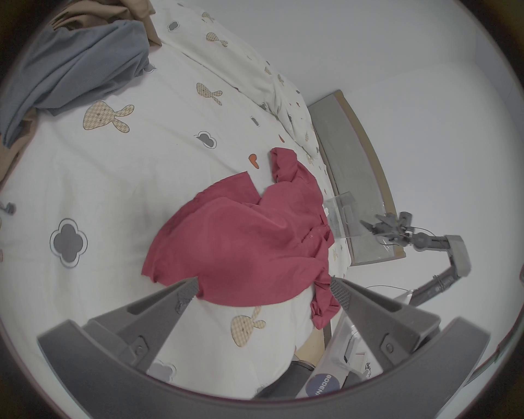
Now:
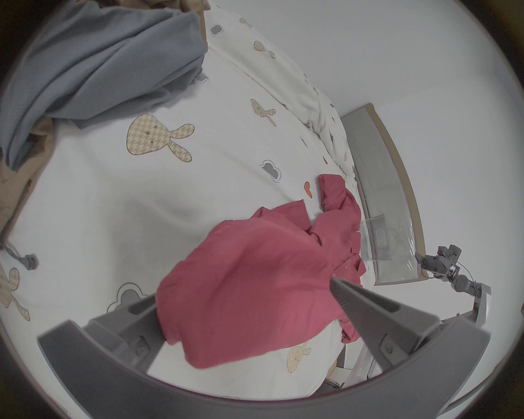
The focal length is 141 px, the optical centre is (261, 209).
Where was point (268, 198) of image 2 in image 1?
[202, 164]
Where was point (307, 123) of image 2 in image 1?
[263, 105]
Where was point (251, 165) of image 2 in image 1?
[185, 135]
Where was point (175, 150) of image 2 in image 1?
[117, 124]
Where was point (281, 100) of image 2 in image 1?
[234, 84]
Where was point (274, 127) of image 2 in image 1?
[218, 106]
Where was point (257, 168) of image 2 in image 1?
[191, 137]
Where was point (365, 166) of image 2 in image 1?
[334, 150]
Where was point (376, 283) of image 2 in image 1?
[352, 263]
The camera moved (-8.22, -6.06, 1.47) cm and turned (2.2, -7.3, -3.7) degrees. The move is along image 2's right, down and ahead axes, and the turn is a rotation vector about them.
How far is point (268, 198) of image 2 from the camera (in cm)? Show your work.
Same point in image 1: (202, 164)
Lens distortion: too large to triangulate
Depth by eye ≈ 22.7 cm
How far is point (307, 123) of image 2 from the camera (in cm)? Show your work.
Same point in image 1: (263, 105)
Lens distortion: too large to triangulate
Depth by eye ≈ 48.2 cm
